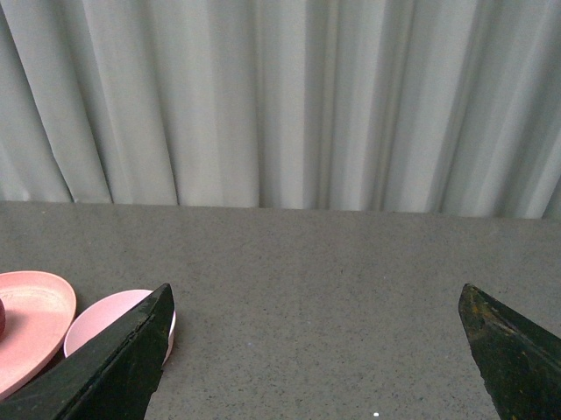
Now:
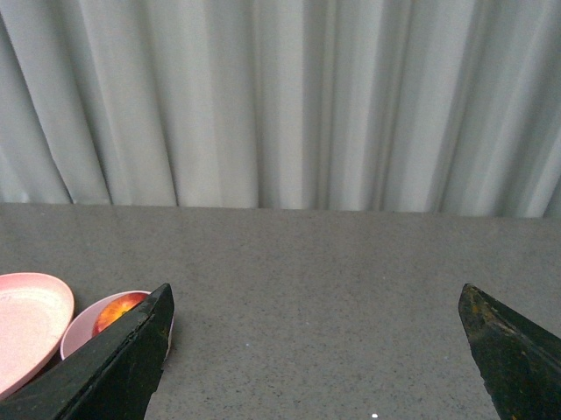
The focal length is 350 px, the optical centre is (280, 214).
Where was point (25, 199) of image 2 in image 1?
[26, 198]
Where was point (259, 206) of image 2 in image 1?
[260, 206]
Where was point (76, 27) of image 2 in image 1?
[78, 25]
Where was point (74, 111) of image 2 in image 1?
[75, 109]
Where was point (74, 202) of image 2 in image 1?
[74, 201]
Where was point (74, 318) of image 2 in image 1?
[76, 316]
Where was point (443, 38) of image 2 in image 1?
[444, 39]
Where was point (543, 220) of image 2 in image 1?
[542, 220]
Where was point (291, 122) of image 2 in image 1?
[293, 122]
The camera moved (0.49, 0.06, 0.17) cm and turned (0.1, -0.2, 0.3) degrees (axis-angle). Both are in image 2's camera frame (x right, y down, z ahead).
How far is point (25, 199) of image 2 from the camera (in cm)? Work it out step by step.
In image 1: (26, 198)
Lens distortion: small
Without the rotation = (26, 198) rotated by (-0.1, 0.2, -0.3) degrees = (28, 200)
Disparity in x = 28 - 25 = 3 px, too small to triangulate
Depth: about 74.9 cm
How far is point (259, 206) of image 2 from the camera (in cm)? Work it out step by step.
In image 1: (260, 206)
Lens distortion: small
Without the rotation = (260, 206) rotated by (-0.1, 0.2, -0.3) degrees = (261, 207)
Disparity in x = 261 - 259 = 2 px, too small to triangulate
Depth: about 76.0 cm
